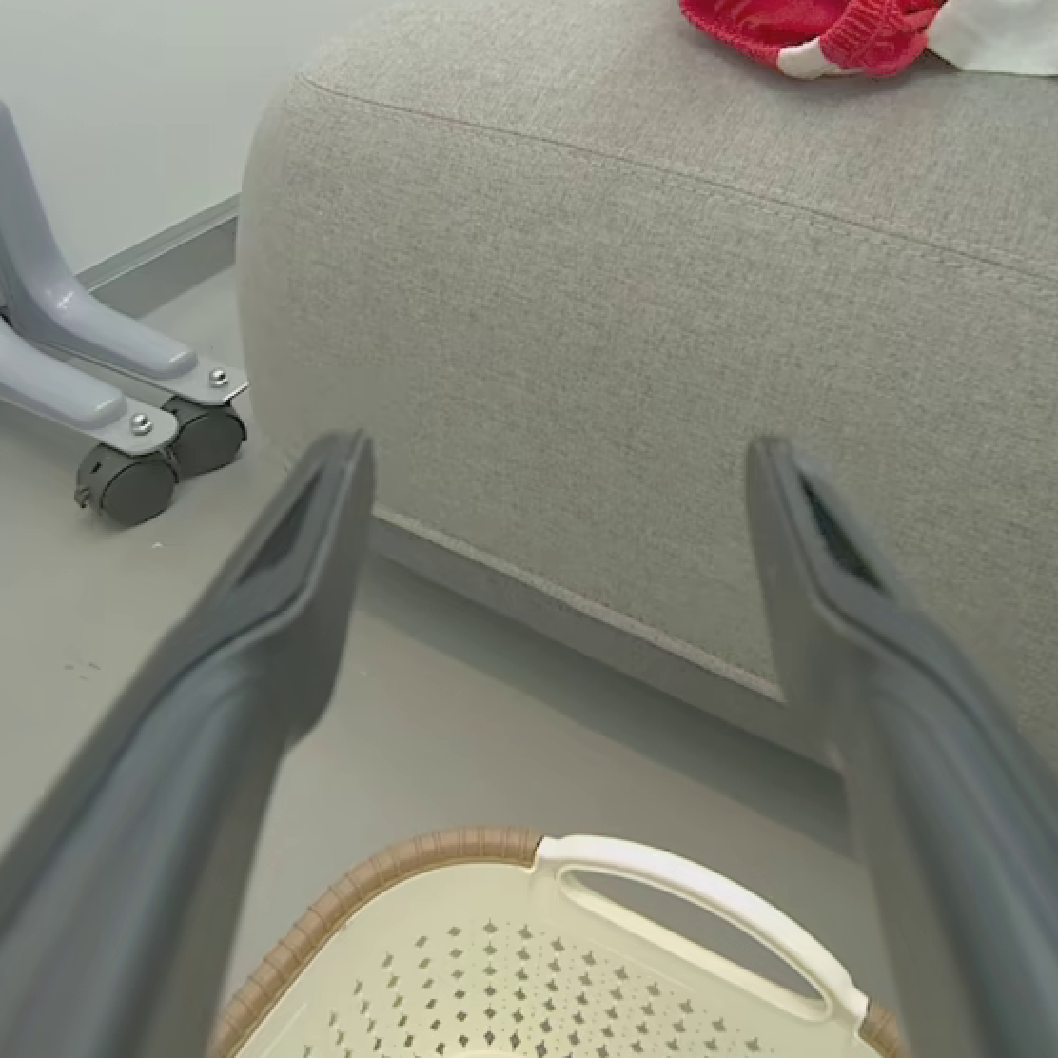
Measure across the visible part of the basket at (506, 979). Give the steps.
Physical size: about 18.5 cm
Edges: (252, 979), (849, 979)
Size in the image = 849 - 252 = 597 px
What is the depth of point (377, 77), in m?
0.42
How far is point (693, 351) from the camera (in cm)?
35.6
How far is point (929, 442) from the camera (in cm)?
32.8
